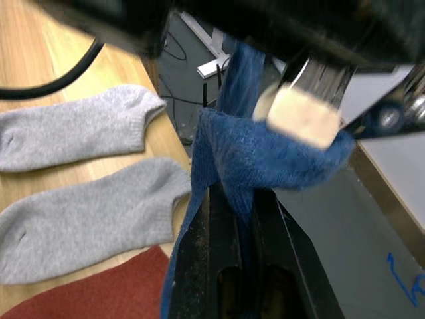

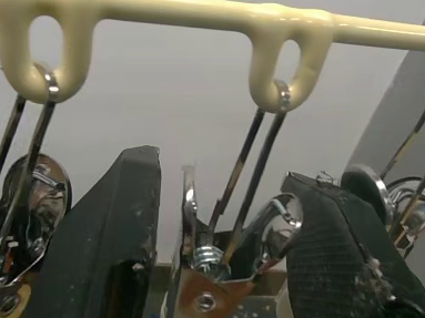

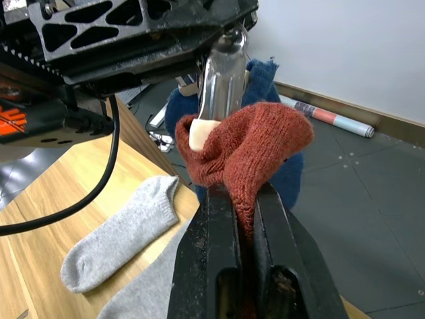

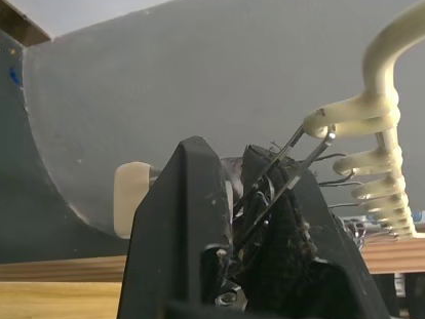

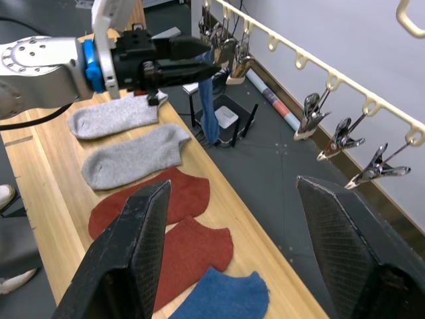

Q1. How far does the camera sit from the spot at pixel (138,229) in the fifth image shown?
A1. 6.9 cm

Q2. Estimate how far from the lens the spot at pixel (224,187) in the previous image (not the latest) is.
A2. 7.3 cm

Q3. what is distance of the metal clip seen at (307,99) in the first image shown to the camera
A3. 7.3 cm

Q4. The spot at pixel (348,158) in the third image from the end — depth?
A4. 102.8 cm

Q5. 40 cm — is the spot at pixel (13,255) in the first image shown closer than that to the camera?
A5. yes

